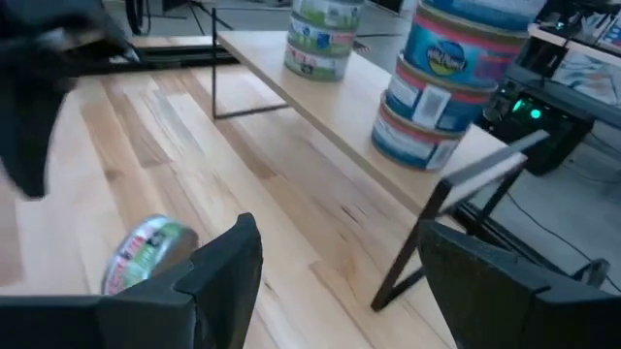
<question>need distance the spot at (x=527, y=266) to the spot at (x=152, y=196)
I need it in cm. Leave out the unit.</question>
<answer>41</answer>
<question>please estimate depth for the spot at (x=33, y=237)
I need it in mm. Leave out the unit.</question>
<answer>319</answer>
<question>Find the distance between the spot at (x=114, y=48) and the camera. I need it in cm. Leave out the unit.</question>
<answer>19</answer>
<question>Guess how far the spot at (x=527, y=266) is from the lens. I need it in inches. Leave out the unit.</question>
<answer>3</answer>
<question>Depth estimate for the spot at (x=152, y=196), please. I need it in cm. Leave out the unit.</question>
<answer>39</answer>
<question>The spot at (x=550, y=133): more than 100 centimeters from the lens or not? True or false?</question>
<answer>True.</answer>
